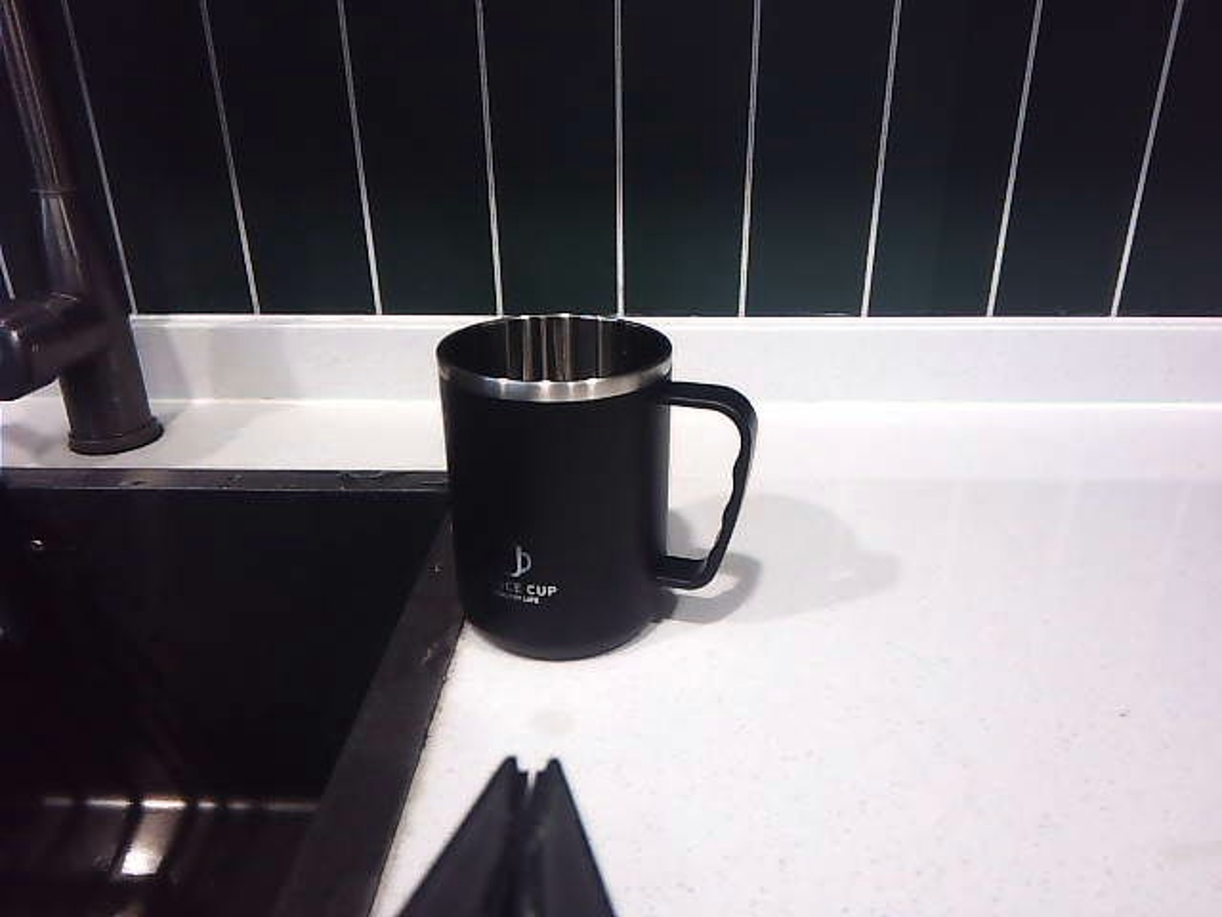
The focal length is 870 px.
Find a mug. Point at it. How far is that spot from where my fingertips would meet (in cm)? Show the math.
Where the fingertips would meet: at (540, 794), depth ≈ 9.6 cm
Mug: at (558, 488), depth ≈ 29.2 cm
Ahead = object depth − fingertip depth = 29.2 − 9.6 = 19.6 cm
Right of the fingertips ≈ -1.2 cm
Down from the fingertips ≈ -2.6 cm
Total distance = √(ahead² + right² + down²) = √(19.6² + (-1.2)² + (-2.6)²) = 19.8 cm
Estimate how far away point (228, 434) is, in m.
0.52
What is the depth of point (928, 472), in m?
0.47
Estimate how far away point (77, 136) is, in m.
0.52
